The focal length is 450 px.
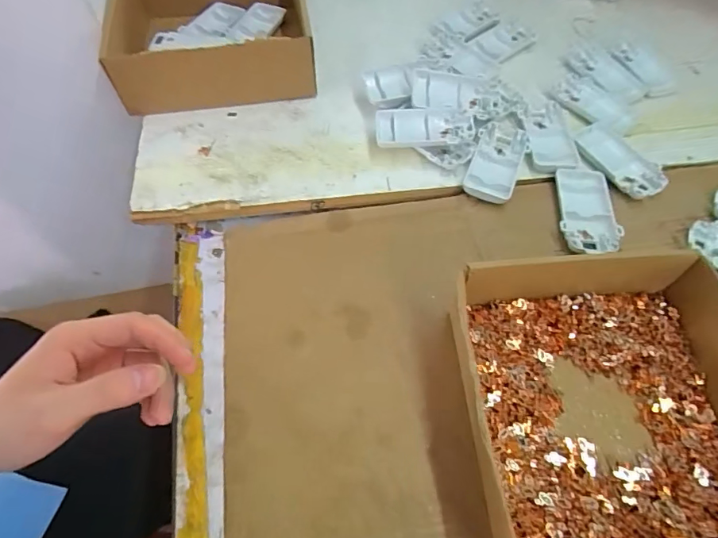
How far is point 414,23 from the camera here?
57.8 centimetres

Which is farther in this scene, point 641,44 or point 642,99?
point 641,44

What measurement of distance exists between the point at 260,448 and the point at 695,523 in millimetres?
284

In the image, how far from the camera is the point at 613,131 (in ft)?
1.539

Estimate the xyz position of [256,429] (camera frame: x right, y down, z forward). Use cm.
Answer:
(-7.6, 11.9, 33.0)

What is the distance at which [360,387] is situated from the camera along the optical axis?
34.9cm

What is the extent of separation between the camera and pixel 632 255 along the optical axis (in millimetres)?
315

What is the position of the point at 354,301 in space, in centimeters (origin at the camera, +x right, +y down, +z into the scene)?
(-0.4, 2.8, 38.5)

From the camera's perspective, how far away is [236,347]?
373mm

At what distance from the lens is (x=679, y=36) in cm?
55.0

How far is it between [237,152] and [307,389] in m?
0.252

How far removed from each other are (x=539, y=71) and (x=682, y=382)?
1.225 feet

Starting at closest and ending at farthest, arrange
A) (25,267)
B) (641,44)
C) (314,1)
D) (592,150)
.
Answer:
(592,150), (641,44), (314,1), (25,267)

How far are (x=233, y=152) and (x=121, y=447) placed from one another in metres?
0.348

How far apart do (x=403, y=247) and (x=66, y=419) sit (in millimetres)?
281

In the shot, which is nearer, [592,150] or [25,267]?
[592,150]

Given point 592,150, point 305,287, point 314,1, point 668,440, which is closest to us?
point 668,440

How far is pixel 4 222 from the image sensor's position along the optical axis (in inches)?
26.57

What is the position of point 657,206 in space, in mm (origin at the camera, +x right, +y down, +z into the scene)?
(282, -59, 423)

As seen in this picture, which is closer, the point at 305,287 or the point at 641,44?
the point at 305,287

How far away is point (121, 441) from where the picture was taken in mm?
496

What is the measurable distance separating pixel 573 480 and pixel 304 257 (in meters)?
0.271

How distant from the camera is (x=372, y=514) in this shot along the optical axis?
0.986 ft
